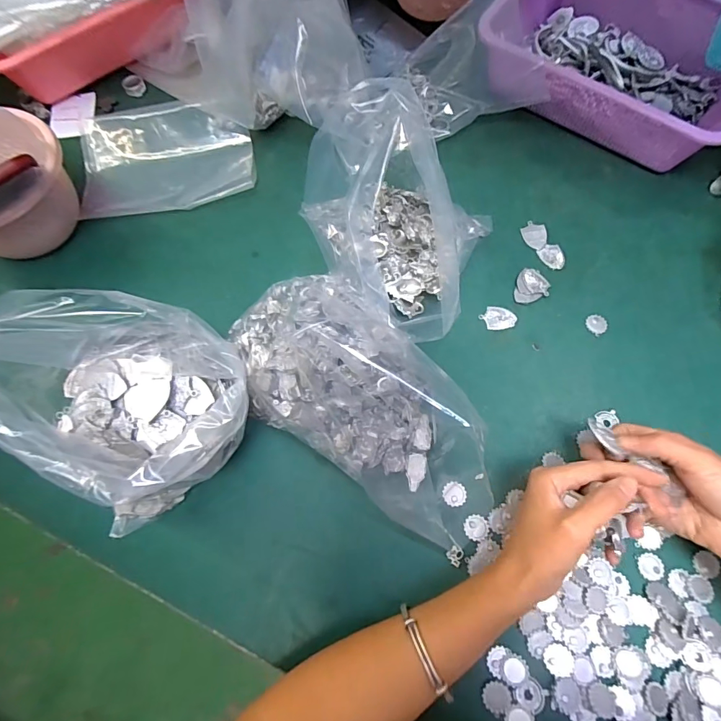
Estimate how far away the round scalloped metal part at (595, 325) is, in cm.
43.7
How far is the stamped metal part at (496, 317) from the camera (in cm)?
44.0
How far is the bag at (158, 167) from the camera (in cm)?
49.7
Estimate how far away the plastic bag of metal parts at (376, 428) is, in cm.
36.1
